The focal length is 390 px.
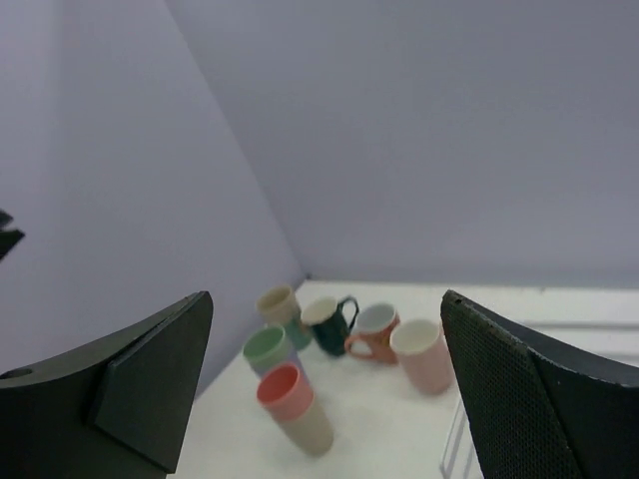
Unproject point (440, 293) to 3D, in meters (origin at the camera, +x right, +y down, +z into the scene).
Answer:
(0.254, 0.108, 0.880)

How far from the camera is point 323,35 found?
73.7 cm

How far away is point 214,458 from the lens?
735mm

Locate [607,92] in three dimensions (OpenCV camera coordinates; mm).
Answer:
(404, -221, 559)

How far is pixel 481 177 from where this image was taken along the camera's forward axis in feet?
2.418

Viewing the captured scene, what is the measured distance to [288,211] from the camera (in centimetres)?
110.1

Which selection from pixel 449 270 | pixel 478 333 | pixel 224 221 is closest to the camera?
pixel 478 333

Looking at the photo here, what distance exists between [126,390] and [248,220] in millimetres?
1024

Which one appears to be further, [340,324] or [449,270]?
[449,270]

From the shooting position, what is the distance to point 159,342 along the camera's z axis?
0.341ft

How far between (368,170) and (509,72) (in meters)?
0.341

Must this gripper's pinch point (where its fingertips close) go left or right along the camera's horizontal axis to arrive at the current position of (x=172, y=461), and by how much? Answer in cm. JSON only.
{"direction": "left", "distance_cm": 4.4}

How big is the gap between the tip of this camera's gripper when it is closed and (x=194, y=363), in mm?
52

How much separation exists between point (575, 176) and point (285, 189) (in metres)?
0.666

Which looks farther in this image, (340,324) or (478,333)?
(340,324)

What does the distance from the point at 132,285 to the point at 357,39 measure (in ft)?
2.238

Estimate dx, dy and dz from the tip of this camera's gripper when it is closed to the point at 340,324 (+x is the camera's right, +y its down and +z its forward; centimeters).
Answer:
(2.9, 14.4, 65.8)

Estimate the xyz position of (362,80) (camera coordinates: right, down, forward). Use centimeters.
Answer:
(6.8, -31.6, 74.9)

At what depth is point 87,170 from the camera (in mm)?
787

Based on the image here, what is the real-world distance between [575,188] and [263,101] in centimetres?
66.9

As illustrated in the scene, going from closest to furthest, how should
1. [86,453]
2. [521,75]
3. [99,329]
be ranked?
1. [86,453]
2. [521,75]
3. [99,329]

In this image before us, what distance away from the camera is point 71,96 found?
768 mm

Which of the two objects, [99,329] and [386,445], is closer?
[386,445]

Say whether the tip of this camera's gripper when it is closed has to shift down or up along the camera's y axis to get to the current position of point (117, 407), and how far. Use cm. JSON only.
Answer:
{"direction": "down", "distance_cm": 1.7}

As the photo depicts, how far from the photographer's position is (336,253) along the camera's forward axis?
109.7 cm

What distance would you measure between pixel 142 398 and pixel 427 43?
2.302 ft

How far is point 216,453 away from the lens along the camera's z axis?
2.436 ft
